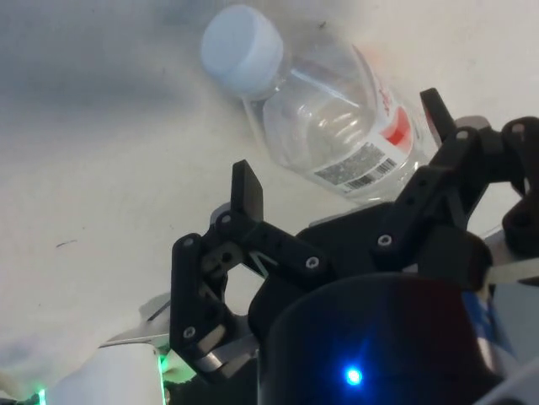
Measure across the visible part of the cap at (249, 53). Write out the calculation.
True span ~ 3.4 cm
Edges: (207, 27), (277, 71)
Apparent span = sqrt((277 - 207)**2 + (71 - 27)**2) = 83 px
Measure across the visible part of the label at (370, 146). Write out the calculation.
True span ~ 5.7 cm
Edges: (344, 192), (397, 100)
Apparent span = sqrt((397 - 344)**2 + (192 - 100)**2) = 106 px
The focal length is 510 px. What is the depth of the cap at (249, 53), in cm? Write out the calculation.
Distance = focal length * true span / apparent span = 510 * 3.4 / 83 = 20.9 cm
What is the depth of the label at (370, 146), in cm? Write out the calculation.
Distance = focal length * true span / apparent span = 510 * 5.7 / 106 = 27.4 cm
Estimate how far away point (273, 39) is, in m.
0.202
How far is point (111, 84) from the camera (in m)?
0.251
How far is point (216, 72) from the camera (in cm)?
20.4
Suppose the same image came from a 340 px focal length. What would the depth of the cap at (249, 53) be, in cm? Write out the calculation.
Distance = focal length * true span / apparent span = 340 * 3.4 / 83 = 13.9 cm
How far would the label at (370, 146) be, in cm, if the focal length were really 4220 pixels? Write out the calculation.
Distance = focal length * true span / apparent span = 4220 * 5.7 / 106 = 226.9 cm
